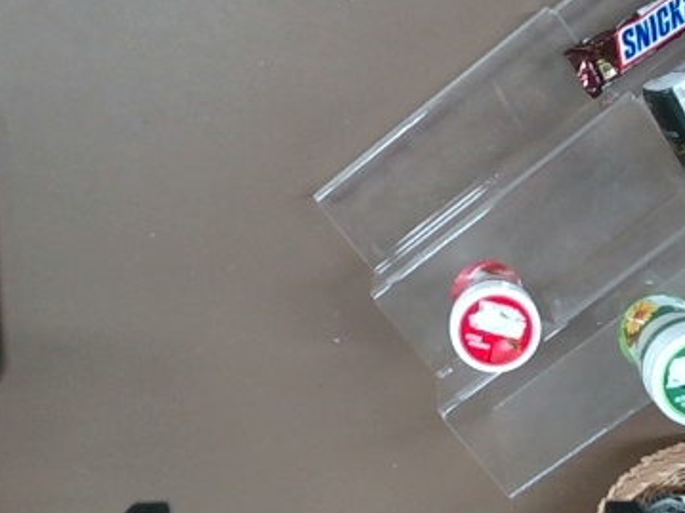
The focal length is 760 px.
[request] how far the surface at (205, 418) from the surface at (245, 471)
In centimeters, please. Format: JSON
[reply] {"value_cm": 5.8}
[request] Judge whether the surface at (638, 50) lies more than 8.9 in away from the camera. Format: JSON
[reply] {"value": true}
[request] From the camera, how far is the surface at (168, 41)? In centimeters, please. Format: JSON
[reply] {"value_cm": 59.5}
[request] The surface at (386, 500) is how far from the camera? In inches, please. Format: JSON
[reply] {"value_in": 25.8}
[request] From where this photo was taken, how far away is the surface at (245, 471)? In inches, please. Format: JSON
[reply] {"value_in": 26.2}
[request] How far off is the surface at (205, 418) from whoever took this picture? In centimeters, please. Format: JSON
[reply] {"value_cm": 66.1}
